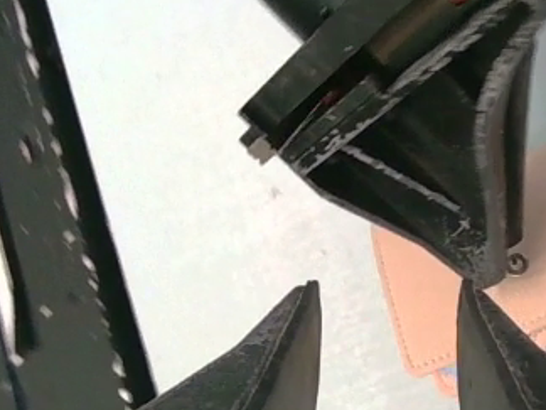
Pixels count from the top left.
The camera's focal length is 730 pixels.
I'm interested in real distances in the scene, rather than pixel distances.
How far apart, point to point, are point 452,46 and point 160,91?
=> about 22.4 centimeters
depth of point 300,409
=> about 11.4 centimeters
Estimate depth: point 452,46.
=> about 16.9 centimeters
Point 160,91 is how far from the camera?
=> about 37.0 centimeters
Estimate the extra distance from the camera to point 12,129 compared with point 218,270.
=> about 5.8 centimeters
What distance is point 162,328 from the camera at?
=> about 35.4 centimeters
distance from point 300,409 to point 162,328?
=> about 24.8 centimeters
